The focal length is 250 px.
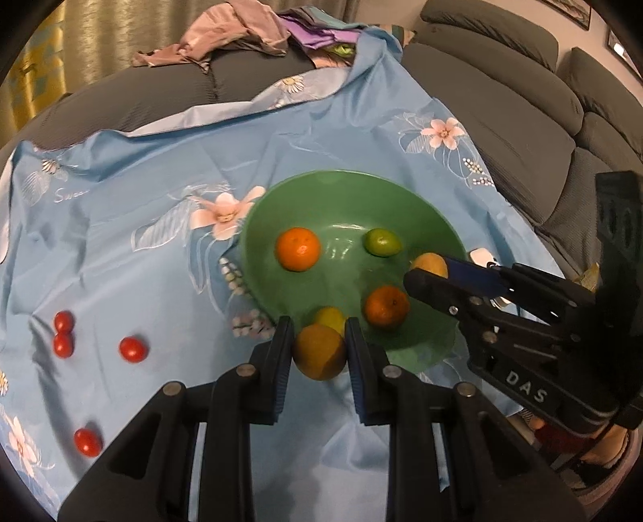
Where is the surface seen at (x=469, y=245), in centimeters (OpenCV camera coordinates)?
(23.4, -2.7, 34.2)

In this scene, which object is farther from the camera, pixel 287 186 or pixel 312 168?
pixel 312 168

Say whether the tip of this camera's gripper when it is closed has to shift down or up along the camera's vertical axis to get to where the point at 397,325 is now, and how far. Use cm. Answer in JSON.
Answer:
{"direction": "down", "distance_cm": 2.3}

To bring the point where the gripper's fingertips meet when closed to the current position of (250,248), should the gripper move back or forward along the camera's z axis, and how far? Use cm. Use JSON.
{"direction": "forward", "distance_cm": 6.3}

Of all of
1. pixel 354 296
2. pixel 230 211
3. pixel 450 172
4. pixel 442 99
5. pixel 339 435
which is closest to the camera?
pixel 339 435

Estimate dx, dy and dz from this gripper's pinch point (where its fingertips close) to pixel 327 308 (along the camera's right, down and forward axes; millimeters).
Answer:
(5, 6, 82)

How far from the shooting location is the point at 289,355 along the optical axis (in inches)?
3.99

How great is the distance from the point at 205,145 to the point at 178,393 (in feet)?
1.521

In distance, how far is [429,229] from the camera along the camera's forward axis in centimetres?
25.1

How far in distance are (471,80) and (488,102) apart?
98mm

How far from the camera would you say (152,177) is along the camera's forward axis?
0.332m

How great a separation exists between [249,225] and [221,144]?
1.020ft

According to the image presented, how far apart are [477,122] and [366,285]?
23.67 inches

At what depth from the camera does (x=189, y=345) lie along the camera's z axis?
0.197 m

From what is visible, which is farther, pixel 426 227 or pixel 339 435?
pixel 426 227

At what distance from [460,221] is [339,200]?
0.801 feet

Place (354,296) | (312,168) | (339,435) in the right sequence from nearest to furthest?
(339,435)
(354,296)
(312,168)

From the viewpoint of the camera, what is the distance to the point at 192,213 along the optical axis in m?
0.253

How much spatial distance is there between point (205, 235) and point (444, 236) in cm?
25.0

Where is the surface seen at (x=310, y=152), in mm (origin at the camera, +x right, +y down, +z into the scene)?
(-23, -201, 420)

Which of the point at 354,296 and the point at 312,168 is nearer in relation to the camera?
the point at 354,296

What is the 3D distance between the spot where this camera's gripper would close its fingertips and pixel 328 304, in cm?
11.2

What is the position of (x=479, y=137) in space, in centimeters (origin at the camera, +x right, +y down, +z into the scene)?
(41.8, -33.2, 49.5)

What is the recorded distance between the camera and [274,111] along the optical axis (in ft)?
1.577

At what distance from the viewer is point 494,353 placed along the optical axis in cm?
7.2

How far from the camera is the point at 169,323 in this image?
0.206 metres

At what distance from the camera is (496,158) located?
48.8 cm
